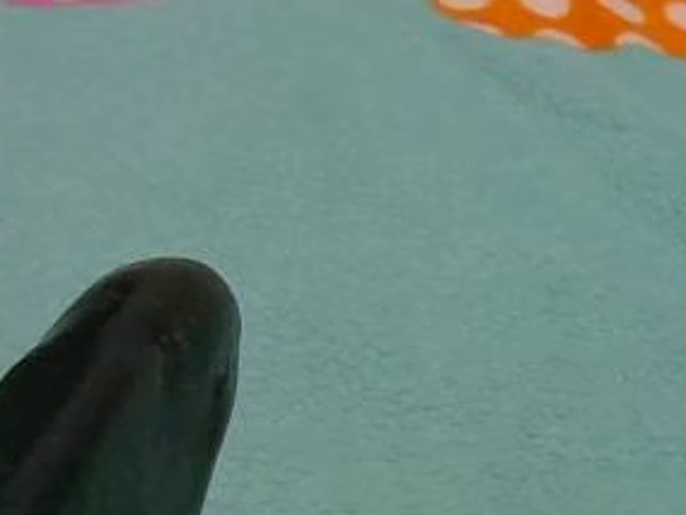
In the real scene, the point at column 228, row 390 and the point at column 283, row 124 are separated by 17.1 centimeters, point to point.
distance from the point at column 274, row 83 to the point at column 650, row 494 is roughly 15.3 centimeters
As far as I can tell, the point at column 129, row 284 is 9.5 centimeters from the camera.
Comparing the point at column 283, row 124 with the point at column 228, row 390, the nearer to the camera is the point at column 228, row 390.
The picture puts the point at column 269, row 276 at a depth of 22.9 centimeters.
The nearer to the camera, of the point at column 274, row 83 and the point at column 650, row 494, is the point at column 650, row 494.
The point at column 288, row 421 lies at roughly 20.2 centimeters from the camera.
